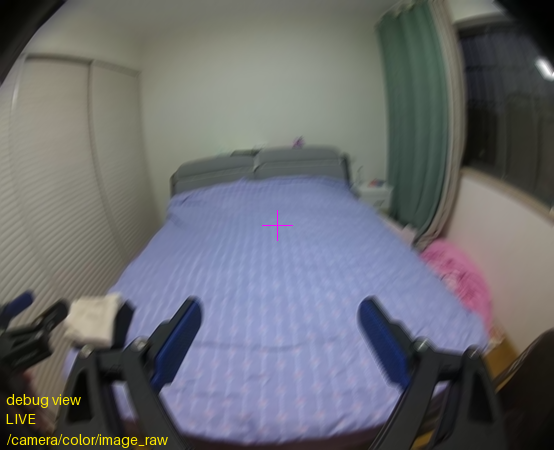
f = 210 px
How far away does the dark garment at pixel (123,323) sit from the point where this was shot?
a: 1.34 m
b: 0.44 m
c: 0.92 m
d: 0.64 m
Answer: d: 0.64 m
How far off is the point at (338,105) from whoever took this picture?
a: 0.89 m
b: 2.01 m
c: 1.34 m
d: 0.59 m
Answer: b: 2.01 m
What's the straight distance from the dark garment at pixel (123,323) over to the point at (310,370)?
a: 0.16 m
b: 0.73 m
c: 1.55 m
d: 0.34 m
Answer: b: 0.73 m
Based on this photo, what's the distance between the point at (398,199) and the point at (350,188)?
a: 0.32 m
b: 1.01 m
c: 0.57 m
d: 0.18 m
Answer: c: 0.57 m
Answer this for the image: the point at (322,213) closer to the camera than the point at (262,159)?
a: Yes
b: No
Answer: a: Yes
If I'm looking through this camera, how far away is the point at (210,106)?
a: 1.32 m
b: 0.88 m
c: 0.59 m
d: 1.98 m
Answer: d: 1.98 m
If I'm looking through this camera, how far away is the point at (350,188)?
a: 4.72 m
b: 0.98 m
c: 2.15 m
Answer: c: 2.15 m
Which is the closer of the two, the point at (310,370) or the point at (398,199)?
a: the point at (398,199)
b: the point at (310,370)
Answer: b: the point at (310,370)
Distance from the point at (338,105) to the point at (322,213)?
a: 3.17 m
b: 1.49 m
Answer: b: 1.49 m
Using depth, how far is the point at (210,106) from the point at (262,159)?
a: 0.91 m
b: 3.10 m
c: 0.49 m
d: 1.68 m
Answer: a: 0.91 m
